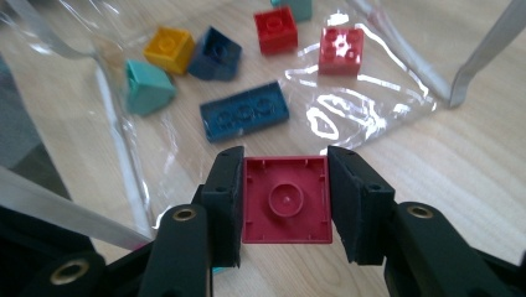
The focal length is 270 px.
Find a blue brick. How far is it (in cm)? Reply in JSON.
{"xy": [240, 114], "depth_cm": 20.6}
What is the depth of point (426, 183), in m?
0.176
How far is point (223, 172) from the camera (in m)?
0.085
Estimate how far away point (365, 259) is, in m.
0.078
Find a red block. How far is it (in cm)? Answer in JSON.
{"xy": [285, 182], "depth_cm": 9.4}
